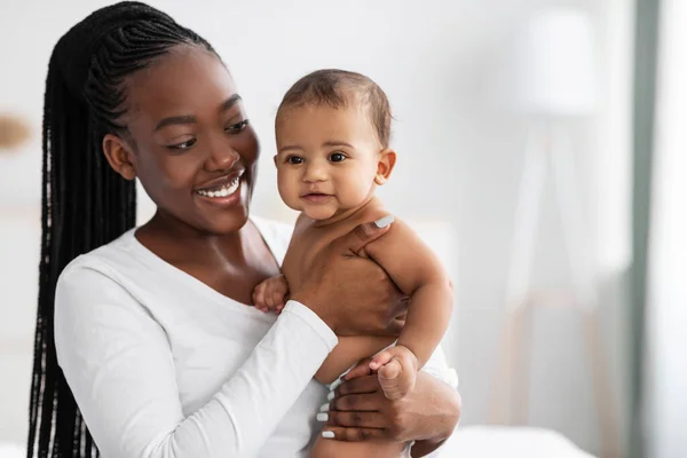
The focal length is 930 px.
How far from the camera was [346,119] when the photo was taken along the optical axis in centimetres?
137

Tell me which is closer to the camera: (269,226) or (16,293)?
(269,226)

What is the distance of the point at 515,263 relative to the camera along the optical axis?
3.65m

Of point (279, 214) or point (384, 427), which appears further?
point (279, 214)

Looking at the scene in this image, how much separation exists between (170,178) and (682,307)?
2149 mm

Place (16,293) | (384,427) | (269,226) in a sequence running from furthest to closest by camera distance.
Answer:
1. (16,293)
2. (269,226)
3. (384,427)

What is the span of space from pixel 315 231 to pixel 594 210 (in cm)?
254

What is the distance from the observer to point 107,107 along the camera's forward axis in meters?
1.50

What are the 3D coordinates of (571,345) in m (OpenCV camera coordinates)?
(0.92, 0.47, 3.78)

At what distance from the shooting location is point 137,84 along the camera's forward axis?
144 cm

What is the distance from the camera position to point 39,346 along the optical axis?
1685 millimetres

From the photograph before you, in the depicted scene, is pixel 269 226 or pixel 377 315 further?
pixel 269 226

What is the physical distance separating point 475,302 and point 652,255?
0.74m

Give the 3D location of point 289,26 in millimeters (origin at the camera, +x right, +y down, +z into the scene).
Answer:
(-208, -773, 3566)

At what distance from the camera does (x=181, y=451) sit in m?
1.26

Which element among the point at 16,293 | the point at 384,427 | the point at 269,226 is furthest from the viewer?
the point at 16,293

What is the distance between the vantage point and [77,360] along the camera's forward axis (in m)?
1.34

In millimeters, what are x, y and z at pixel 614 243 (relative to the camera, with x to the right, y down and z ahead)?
(1094, 58, 3768)

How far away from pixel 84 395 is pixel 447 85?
2.60 meters

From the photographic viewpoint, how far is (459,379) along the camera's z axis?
3.72m

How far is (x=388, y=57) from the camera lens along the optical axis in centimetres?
363

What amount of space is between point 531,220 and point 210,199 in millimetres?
2417

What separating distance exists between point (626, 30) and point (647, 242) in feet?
2.87
